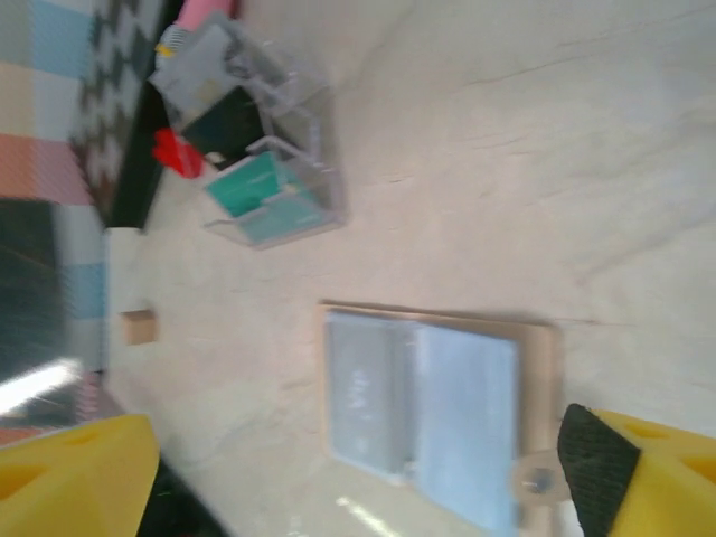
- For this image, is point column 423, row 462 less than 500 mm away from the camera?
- yes
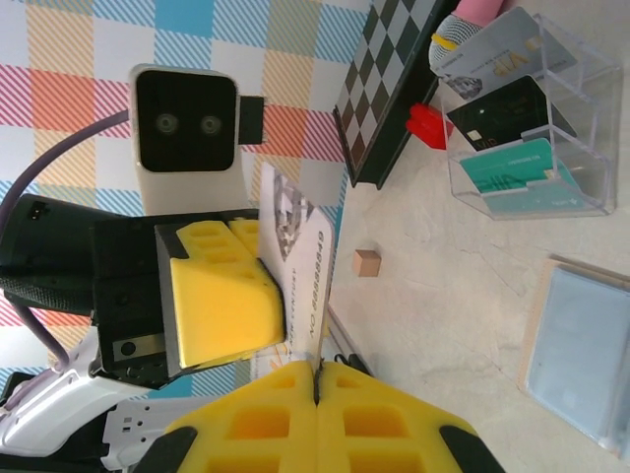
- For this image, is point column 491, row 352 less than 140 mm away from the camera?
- no
